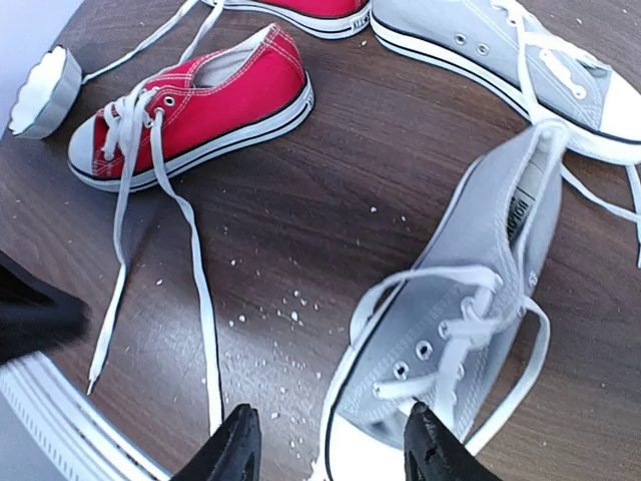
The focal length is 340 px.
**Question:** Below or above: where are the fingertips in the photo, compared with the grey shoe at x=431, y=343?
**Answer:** below

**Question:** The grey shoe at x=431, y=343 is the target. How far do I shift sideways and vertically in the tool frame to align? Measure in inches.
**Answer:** right: 2.0 / down: 1.1

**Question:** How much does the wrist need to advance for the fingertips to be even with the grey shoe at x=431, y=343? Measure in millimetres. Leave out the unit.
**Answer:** 65

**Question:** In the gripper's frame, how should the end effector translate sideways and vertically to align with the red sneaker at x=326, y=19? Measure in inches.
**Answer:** left: 0.1 / up: 6.1

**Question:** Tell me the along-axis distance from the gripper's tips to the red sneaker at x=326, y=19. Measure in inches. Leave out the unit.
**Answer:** 9.1

